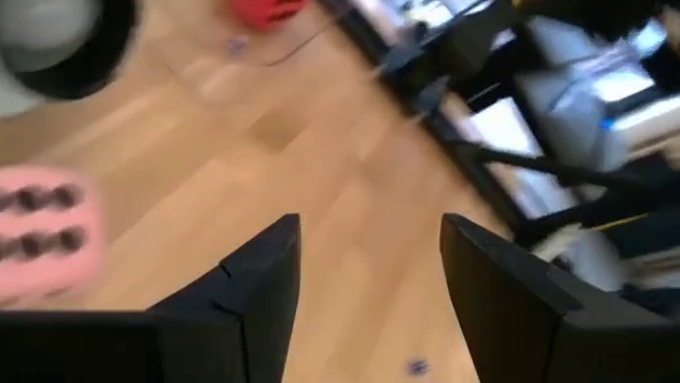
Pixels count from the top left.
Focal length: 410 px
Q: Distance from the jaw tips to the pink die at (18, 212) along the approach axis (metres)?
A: 0.148 metres
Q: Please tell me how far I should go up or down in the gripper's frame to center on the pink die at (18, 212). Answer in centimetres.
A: down 7.1 centimetres
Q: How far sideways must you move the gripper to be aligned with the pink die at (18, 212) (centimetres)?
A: left 22.3 centimetres
